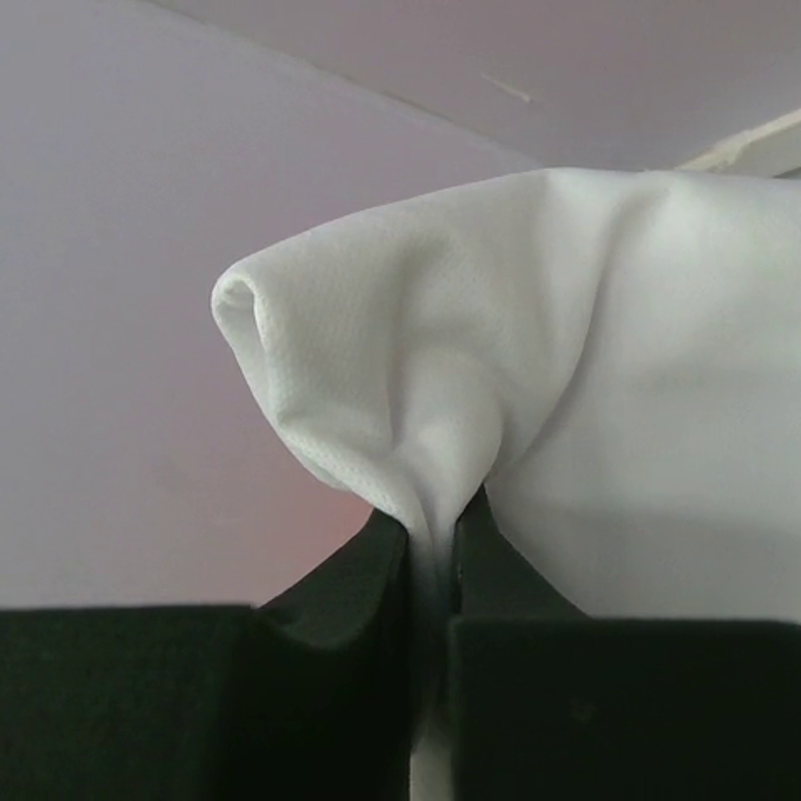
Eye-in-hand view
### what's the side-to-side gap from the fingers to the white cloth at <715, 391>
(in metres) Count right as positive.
0.06

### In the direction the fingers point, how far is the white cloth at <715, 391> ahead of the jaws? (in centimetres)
2

